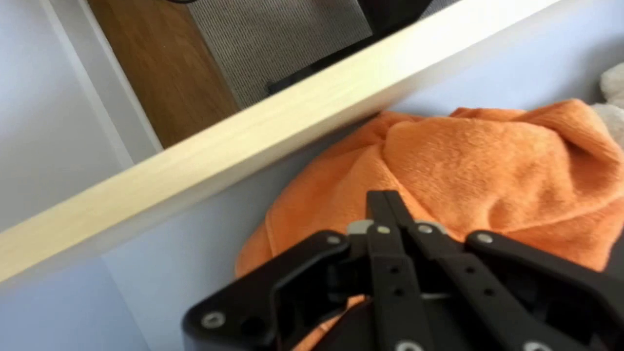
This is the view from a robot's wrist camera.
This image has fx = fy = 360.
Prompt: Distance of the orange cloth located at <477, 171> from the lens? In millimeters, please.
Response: 215 millimeters

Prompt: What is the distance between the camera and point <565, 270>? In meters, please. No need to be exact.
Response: 0.10 meters

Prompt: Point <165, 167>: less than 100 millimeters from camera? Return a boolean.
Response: false

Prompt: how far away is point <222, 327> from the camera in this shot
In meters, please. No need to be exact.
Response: 0.08 meters

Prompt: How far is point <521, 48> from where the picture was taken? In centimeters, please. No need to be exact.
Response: 35 centimeters

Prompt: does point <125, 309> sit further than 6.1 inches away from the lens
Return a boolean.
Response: true

